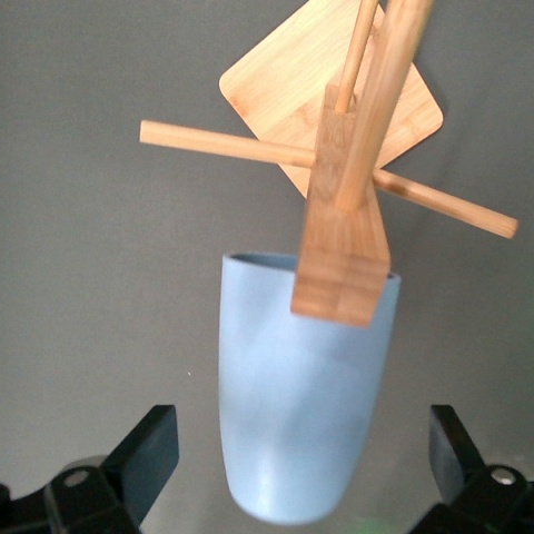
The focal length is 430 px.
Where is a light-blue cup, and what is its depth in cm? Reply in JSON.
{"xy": [299, 377], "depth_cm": 16.1}
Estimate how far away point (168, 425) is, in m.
0.145
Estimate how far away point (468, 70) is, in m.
0.402
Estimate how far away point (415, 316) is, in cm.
54.5
